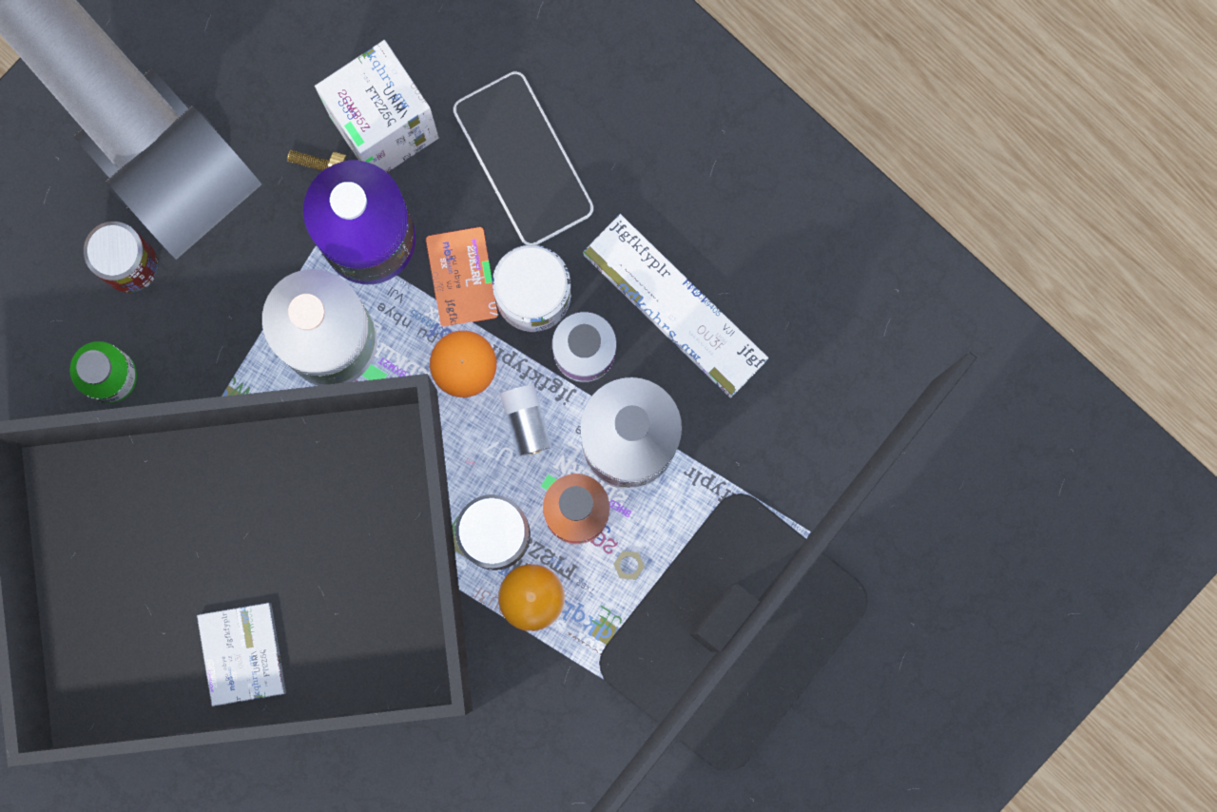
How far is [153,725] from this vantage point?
142.22 inches

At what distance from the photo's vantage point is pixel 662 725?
3.395m

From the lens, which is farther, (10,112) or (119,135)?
(10,112)

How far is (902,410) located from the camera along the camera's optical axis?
3639 millimetres

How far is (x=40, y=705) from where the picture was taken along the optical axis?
11.681 ft

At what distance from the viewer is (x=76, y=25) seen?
3.193 meters

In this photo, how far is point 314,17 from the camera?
365.9 centimetres

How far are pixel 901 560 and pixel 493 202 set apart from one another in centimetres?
50.6

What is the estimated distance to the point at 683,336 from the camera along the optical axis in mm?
3606

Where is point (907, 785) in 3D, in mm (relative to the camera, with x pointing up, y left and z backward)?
(-352, -277, -3617)

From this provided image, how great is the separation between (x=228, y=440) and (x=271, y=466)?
0.046m

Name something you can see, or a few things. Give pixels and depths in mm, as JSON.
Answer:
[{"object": "bottle", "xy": [629, 433], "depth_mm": 3323}]

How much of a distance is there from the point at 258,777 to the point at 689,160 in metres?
0.701

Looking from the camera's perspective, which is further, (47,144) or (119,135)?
(47,144)

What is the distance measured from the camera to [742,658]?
11.850 feet

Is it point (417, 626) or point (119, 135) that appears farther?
point (417, 626)

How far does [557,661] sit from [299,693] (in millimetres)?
241

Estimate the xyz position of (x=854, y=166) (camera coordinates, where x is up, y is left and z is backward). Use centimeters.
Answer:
(22.4, -23.0, -365.2)
